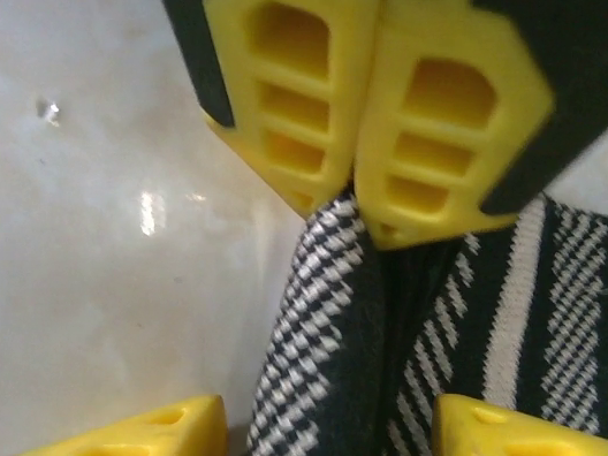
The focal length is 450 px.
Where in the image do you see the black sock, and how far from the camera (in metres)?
(418, 346), 0.106 metres

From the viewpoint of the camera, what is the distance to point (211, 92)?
0.204ft

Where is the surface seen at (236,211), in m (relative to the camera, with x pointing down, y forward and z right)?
(-0.004, 0.100, -0.015)

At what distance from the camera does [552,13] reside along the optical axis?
1.37 inches

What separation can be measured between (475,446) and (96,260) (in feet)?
0.248

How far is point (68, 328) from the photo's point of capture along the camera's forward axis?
0.086 m

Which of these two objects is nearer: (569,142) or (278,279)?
(569,142)

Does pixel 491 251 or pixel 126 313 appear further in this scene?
pixel 491 251

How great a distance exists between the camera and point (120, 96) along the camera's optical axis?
95mm

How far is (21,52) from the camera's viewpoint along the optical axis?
90 mm

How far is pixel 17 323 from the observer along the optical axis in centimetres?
8.4

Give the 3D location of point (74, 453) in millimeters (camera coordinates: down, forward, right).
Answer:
(32, 65, -33)

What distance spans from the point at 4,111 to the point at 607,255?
15.0 cm

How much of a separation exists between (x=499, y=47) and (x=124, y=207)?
76 mm

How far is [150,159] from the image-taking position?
0.312 feet

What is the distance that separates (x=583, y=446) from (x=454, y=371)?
41mm

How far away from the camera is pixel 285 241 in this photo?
0.338 feet

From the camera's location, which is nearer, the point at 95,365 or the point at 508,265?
the point at 95,365
